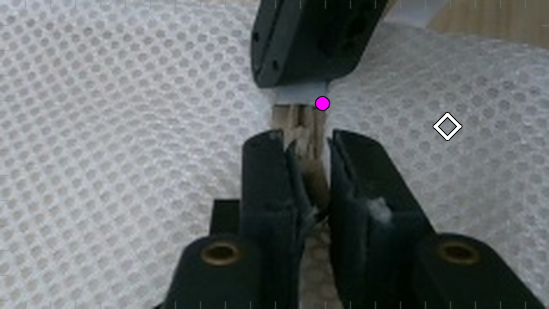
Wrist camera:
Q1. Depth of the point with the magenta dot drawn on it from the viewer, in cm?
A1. 12.0cm.

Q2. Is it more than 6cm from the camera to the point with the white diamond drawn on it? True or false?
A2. True.

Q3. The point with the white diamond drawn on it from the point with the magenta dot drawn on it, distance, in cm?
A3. 3.1cm.

